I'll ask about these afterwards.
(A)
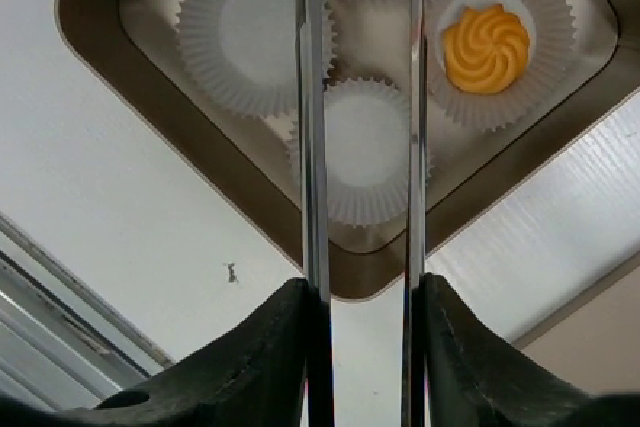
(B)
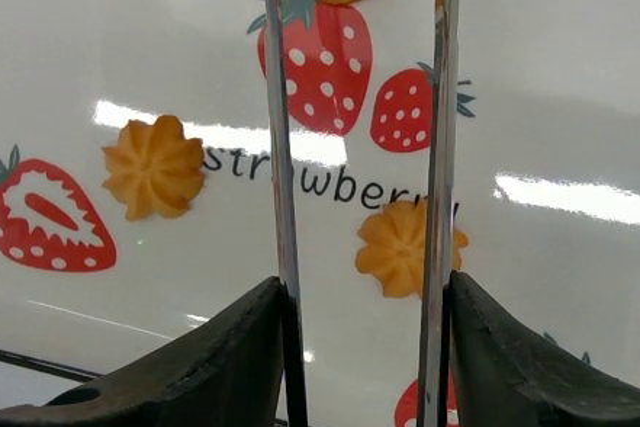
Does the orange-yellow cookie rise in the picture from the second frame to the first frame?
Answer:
yes
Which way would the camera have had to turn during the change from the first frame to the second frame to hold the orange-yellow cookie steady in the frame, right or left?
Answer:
left
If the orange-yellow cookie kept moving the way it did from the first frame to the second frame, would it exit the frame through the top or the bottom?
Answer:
the bottom
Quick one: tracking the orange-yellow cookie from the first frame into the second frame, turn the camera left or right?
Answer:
left
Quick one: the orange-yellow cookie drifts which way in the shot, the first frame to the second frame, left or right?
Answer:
left
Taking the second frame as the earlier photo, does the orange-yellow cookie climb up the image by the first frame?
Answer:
yes
